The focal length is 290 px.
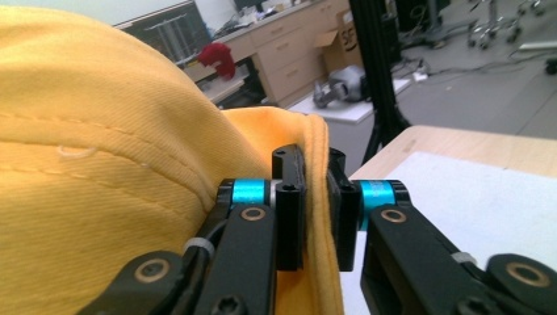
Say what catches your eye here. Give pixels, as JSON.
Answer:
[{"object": "yellow cap", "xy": [99, 171]}]

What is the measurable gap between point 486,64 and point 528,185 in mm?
2291

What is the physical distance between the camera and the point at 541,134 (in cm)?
132.7

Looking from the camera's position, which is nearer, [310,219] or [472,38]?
[310,219]

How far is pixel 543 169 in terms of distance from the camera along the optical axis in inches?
14.72

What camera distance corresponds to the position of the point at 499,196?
0.34 m

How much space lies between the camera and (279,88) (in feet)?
9.37

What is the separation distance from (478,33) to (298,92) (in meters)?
1.69

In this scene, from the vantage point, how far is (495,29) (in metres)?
2.39

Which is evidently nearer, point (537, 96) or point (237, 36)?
point (537, 96)

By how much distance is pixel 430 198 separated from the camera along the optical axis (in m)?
0.38

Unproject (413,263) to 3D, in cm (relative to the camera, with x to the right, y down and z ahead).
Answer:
(2.6, 2.1, 5.6)

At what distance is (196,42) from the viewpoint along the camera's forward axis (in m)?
1.60

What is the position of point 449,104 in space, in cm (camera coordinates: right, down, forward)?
(110.7, -34.3, 183.5)

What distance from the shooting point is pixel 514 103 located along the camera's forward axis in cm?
160.0

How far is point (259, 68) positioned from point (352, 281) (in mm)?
2607

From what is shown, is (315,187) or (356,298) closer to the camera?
(315,187)

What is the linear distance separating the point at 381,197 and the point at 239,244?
45 mm
